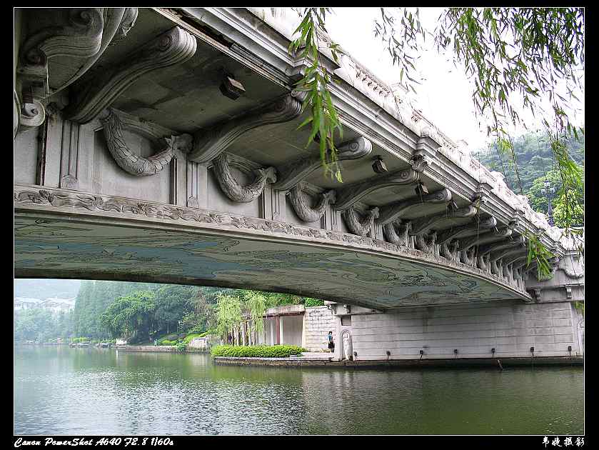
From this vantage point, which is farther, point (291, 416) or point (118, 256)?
point (291, 416)

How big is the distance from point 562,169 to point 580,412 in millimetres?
10672

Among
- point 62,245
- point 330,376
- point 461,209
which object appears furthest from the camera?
point 330,376

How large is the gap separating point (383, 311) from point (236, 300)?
53.4 feet

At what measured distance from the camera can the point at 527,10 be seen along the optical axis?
3.93 meters

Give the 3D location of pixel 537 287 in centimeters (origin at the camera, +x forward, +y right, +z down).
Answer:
(2472, 1091, 286)

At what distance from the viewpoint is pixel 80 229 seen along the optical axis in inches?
260

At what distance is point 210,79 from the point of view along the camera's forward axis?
5473 mm

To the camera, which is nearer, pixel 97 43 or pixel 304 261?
pixel 97 43

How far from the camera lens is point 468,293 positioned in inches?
874

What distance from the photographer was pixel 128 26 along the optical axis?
391 centimetres

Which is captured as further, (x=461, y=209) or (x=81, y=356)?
(x=81, y=356)

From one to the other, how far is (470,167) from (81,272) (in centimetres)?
826

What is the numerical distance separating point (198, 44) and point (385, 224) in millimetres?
7724

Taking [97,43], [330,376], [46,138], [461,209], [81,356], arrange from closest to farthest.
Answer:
[97,43], [46,138], [461,209], [330,376], [81,356]

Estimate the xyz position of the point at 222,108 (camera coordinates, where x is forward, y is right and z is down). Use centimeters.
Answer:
(616, -88, -132)

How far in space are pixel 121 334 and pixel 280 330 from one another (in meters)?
37.4

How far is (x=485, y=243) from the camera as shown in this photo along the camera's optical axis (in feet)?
55.8

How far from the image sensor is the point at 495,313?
25.7 m

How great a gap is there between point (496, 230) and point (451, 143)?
4.00m

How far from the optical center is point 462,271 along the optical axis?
15719 millimetres

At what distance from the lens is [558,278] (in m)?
24.2

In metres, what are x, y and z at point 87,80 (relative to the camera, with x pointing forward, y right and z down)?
(5.37, -2.11, -1.44)
